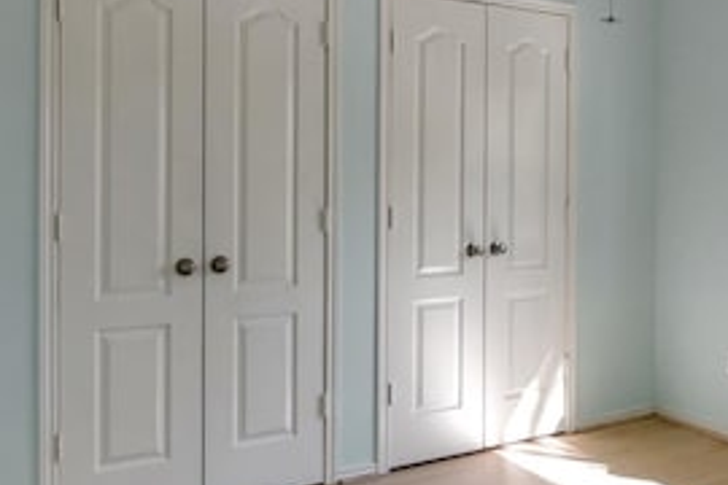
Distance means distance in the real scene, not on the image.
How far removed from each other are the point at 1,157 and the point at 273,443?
150 cm

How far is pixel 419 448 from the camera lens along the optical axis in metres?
3.76

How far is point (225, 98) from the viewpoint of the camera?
331 centimetres

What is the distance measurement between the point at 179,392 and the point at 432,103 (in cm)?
163

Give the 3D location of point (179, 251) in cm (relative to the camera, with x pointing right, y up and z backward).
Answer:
(-67, -2, -330)

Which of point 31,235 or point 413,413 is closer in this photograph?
point 31,235

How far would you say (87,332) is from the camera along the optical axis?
321cm

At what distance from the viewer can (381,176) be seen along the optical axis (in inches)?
141

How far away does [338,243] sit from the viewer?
3527 mm

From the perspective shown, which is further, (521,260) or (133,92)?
(521,260)

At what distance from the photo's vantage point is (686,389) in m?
4.08

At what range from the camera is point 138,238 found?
3246mm

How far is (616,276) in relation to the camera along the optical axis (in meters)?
4.18

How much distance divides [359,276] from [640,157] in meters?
1.77

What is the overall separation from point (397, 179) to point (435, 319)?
2.28 feet

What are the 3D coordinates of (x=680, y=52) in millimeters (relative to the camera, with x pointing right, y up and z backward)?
(1743, 1048, -3984)

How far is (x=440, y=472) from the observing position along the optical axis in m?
3.67

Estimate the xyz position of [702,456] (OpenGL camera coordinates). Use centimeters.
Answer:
(164, -104, -359)

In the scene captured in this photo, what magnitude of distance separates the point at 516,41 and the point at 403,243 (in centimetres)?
117

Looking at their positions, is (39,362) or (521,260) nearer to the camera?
(39,362)

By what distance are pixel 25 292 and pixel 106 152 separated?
1.84ft
